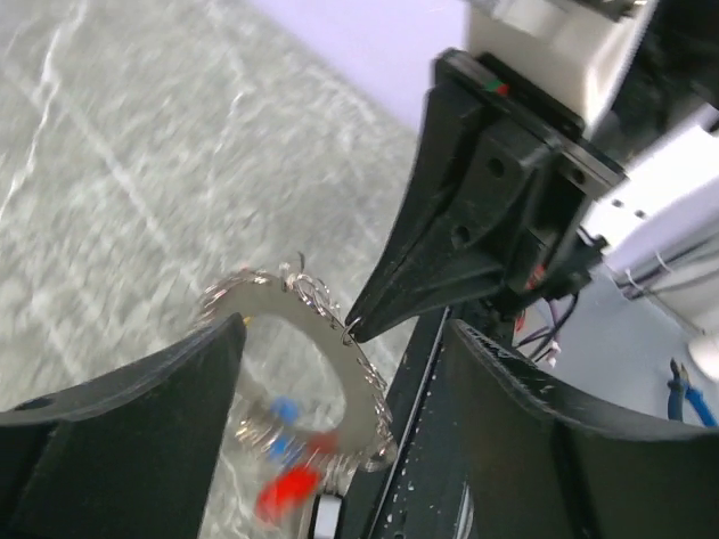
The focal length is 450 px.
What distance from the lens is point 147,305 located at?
1.122 ft

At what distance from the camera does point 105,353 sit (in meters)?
0.31

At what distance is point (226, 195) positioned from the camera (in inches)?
17.49

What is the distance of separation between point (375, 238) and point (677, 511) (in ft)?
1.56

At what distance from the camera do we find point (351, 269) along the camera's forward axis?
472 millimetres

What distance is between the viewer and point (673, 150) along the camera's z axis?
15.52 inches

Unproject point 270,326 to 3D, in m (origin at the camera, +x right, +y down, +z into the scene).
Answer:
(-0.077, 0.049, 0.385)

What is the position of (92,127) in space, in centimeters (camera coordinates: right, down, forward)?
(-24.8, -13.2, 41.1)

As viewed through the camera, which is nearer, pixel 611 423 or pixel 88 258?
pixel 611 423

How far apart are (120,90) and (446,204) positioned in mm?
421

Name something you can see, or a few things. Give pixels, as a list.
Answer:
- keyring (352, 411)

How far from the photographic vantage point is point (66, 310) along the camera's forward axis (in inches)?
12.28

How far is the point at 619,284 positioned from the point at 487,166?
72.8cm

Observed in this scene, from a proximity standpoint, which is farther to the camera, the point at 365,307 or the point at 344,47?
the point at 344,47

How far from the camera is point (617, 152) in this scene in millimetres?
180

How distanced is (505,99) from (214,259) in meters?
0.31

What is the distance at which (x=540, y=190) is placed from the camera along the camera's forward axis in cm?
16.0

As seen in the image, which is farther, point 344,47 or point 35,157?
point 344,47
